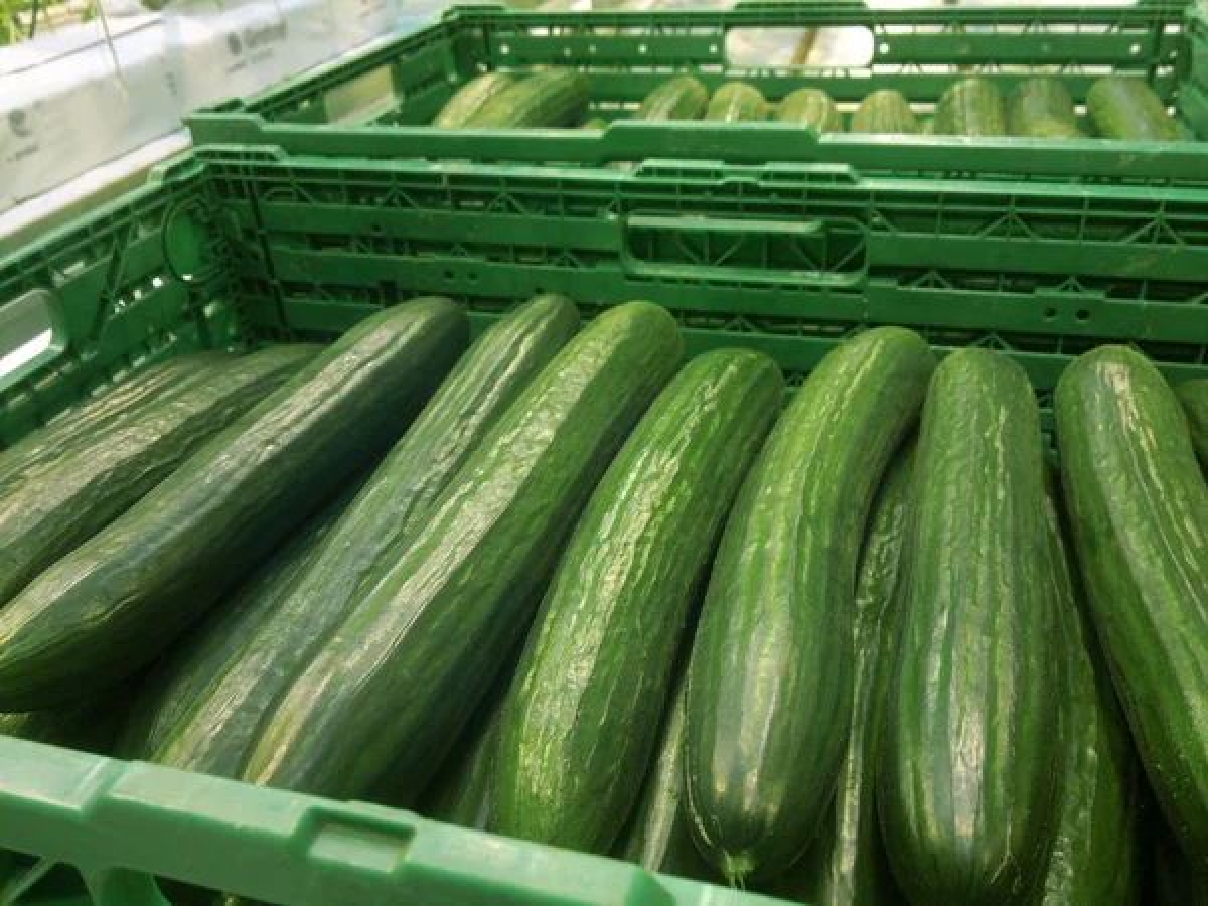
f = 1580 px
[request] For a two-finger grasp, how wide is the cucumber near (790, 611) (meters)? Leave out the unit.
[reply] 0.062
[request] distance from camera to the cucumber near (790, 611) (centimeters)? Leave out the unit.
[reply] 67.2
